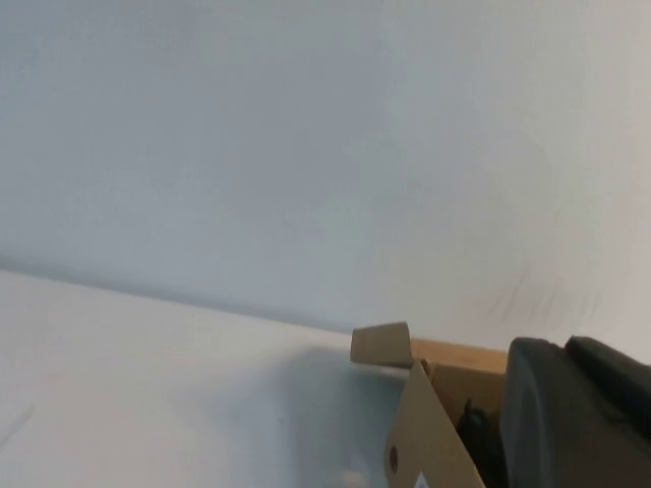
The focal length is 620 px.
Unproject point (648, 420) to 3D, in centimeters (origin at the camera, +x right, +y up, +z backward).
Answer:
(4.2, -2.1, -8.0)

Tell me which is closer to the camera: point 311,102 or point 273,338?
point 311,102

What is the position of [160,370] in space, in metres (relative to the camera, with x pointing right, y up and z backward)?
(-0.176, -0.123, -0.676)

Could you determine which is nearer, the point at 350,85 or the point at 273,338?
the point at 350,85

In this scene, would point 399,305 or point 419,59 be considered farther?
point 399,305

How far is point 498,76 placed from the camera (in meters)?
0.707

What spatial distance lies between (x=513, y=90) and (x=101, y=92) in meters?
0.470

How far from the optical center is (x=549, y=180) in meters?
0.770

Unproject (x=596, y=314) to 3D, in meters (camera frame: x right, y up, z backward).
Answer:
(0.383, -0.079, -0.867)

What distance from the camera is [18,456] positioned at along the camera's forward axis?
0.517m

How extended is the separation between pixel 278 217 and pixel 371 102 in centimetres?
18.4

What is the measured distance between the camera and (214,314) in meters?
0.816

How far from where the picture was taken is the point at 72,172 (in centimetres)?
74.8

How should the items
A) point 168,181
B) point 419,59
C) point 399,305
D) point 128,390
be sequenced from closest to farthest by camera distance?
point 128,390, point 419,59, point 168,181, point 399,305

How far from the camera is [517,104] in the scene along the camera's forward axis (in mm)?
722

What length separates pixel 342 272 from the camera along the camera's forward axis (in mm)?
825

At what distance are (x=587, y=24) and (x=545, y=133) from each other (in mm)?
125

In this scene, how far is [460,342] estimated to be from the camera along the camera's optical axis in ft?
2.880

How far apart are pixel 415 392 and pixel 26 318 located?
1.460 ft

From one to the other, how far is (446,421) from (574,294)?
442 millimetres

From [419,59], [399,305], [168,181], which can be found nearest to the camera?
[419,59]

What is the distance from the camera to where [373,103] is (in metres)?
0.717

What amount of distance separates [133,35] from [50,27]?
0.089 metres
